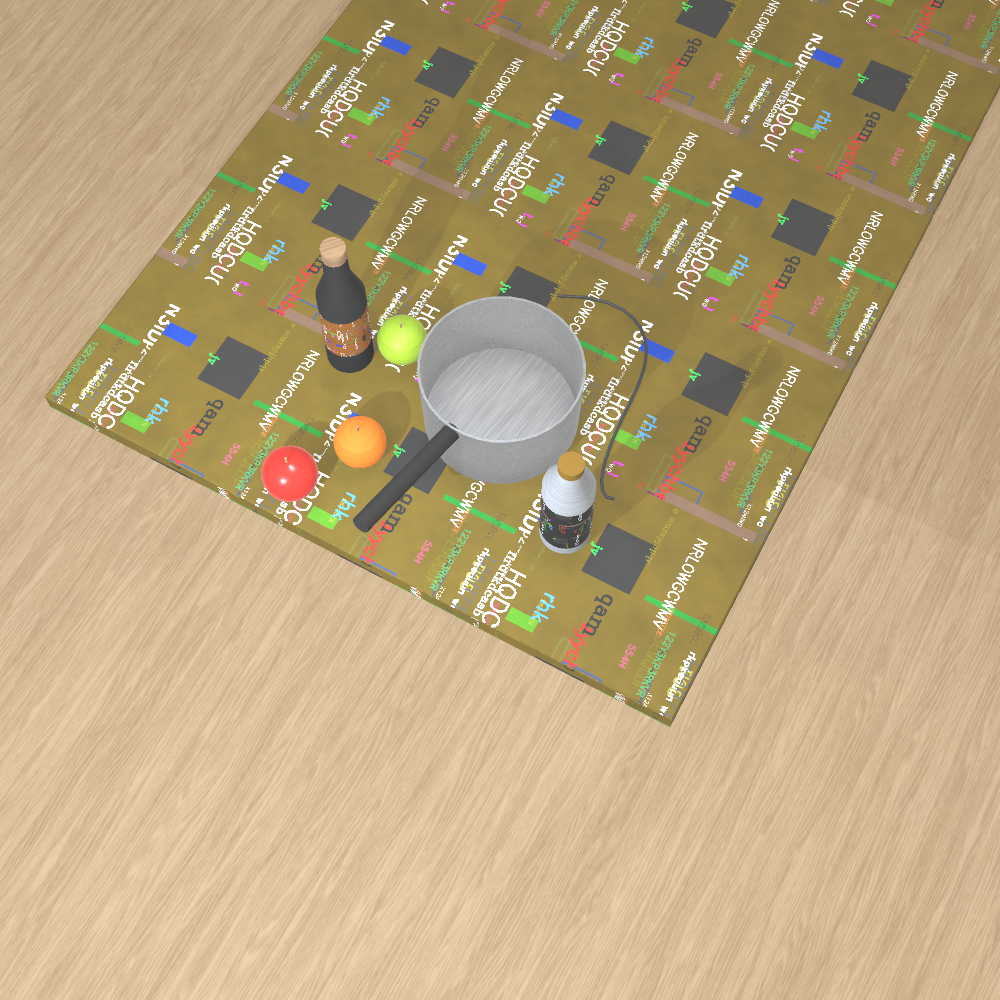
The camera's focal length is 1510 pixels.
**Question:** In three-dimensional space, how far apart are the pot at (493, 396) and the point at (662, 956) in metres? Number only.
**Answer:** 1.08

**Question:** How far away does the bottle at (567, 504) sit from the point where this was shot in metres? Number only.
**Answer:** 1.69

**Question:** quick q: the point at (333, 287) under 3 metres from the cam? Return a boolean.
**Answer:** True

**Question:** Find out if the pot at (493, 396) is farther than 4 metres from the camera
Return a boolean.
**Answer:** False

**Question:** Of the two, the point at (662, 956) and the point at (473, 432), which is closest to the camera?
**Answer:** point at (473, 432)

**Question:** If I'm looking through this camera, how far away is the point at (544, 439) in metres? Number only.
**Answer:** 1.77

**Question:** The point at (466, 410) is less than 0.86 metres from camera, true? Return a boolean.
**Answer:** False

**Question:** The point at (191, 658): less than 2 metres from camera? Return a boolean.
**Answer:** False

